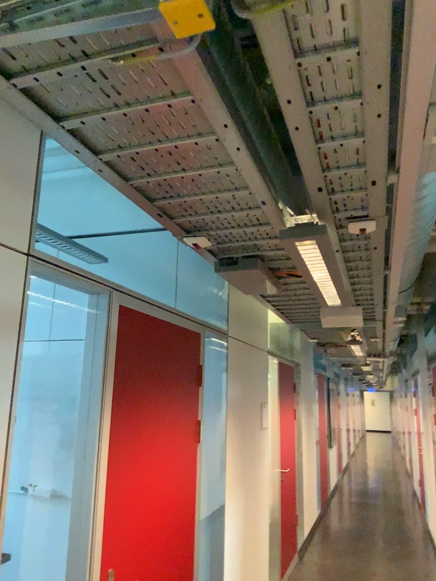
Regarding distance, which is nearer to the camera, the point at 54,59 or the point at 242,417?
the point at 54,59

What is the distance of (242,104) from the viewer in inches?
58.0

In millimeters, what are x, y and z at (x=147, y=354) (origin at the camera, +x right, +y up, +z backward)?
(-302, -303, -2098)

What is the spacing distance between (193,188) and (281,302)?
180 cm

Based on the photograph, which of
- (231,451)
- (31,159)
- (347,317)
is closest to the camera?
(31,159)

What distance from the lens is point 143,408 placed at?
6.61 ft

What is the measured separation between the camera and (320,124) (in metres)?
1.04

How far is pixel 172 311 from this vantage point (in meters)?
2.41

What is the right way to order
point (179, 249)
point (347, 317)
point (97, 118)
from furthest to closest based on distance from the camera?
point (179, 249) → point (347, 317) → point (97, 118)

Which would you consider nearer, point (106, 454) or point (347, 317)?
point (106, 454)

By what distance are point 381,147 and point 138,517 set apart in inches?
64.6

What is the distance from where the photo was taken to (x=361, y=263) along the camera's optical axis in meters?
2.02

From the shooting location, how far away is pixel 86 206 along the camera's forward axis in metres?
3.80

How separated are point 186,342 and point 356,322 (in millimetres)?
1203

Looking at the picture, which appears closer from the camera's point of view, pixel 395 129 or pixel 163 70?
pixel 163 70

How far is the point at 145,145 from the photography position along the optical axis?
1136mm

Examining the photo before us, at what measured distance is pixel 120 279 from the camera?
3588mm

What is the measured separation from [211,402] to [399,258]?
1493 millimetres

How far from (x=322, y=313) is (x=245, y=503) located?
158 centimetres

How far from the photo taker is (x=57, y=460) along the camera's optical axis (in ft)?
11.5

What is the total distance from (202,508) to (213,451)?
0.34 meters

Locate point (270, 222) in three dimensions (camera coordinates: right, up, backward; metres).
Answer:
(0.18, 0.21, -1.61)

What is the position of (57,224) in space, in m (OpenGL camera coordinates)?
(-1.28, 0.47, -3.84)
